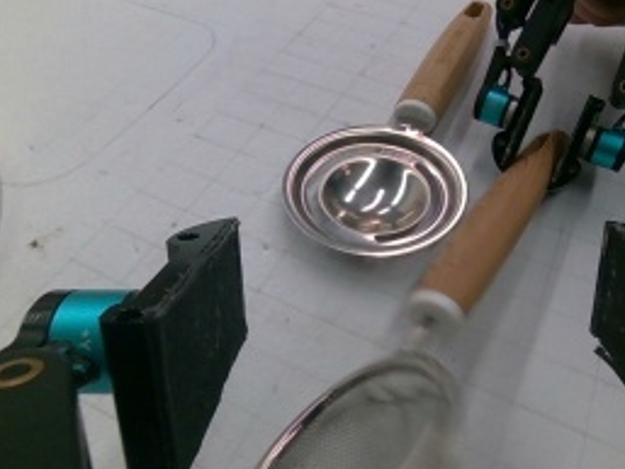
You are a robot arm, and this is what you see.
(1) What distance separates pixel (417,292) from the camera in millimetres? Answer in JSON.
Solution: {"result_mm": 167}
(2) What distance separates the shiny metal ladle-like scoop @ (375,188) from the camera in millimetres? Answer in JSON.
Solution: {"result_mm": 212}
(3) What distance separates pixel (285,120) from the camera in millimetres? Answer in JSON.
Solution: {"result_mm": 256}
(4) What distance separates pixel (592,44) from the camera in millimetres? Answer in JSON.
Solution: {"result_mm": 288}
(5) What distance separates pixel (441,217) from the camera in millimetres? Answer in JSON.
Solution: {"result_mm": 198}
